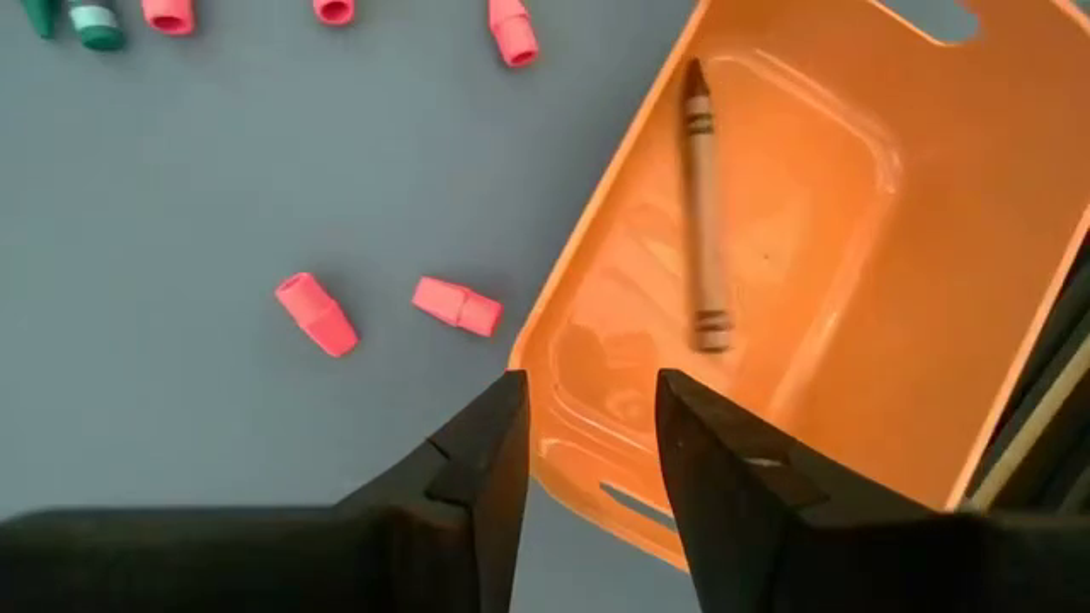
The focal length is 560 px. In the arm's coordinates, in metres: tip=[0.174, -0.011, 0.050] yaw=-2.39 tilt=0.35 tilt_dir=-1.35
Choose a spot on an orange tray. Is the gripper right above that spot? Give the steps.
Orange tray: at (801, 256)
Spot straight below the gripper: (544, 352)
Offset right in the image ≈ 0.084 m
Offset up in the image ≈ 0.030 m
Image right, in the arm's axes = (cos(yaw), sin(yaw)) = (cos(-2.39), sin(-2.39)) = (-0.731, -0.683)
Image up, in the arm's axes = (-sin(yaw), cos(yaw)) = (0.683, -0.731)
Move = offset right × image right + offset up × image up = 0.084 × (-0.731, -0.683) + 0.030 × (0.683, -0.731) = (-0.041, -0.079) m
Target = tip + move = (0.174, -0.011) + (-0.041, -0.079) = (0.133, -0.090) m
Distance to move = √((-0.041)² + (-0.079)²) = 0.089 m
Lined up (within 0.02 m)? 0.089 ≥ 0.02, so no
